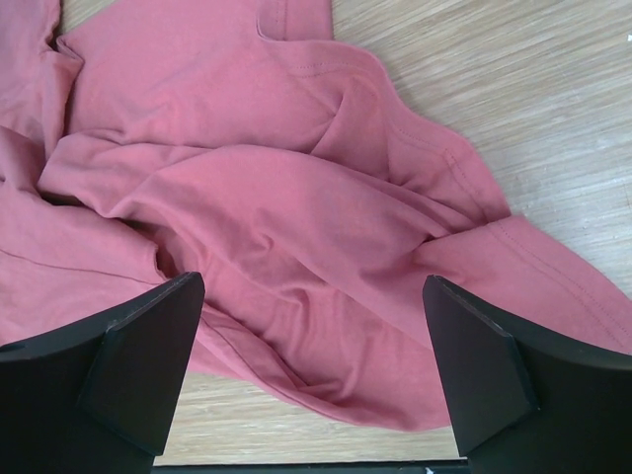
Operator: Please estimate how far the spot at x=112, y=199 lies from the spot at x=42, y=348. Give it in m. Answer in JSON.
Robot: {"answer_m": 0.259}
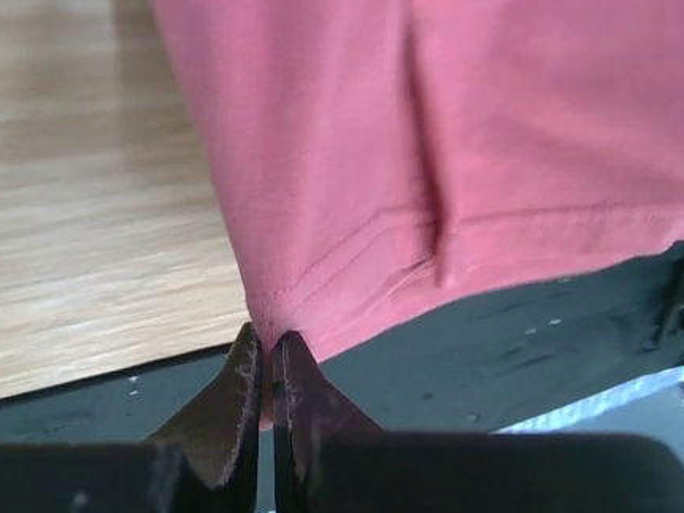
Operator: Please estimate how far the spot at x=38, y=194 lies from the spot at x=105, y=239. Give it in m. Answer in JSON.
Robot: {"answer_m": 0.027}
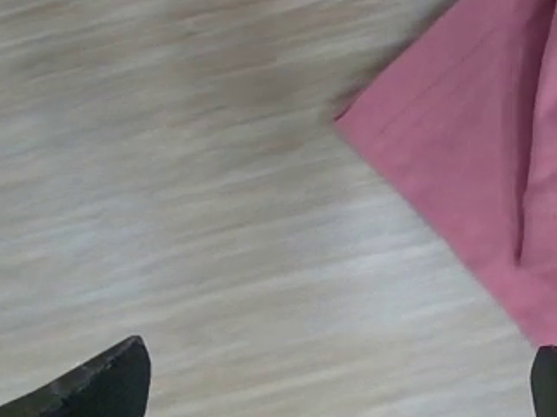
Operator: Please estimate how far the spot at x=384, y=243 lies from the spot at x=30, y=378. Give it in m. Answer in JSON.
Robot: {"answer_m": 0.138}
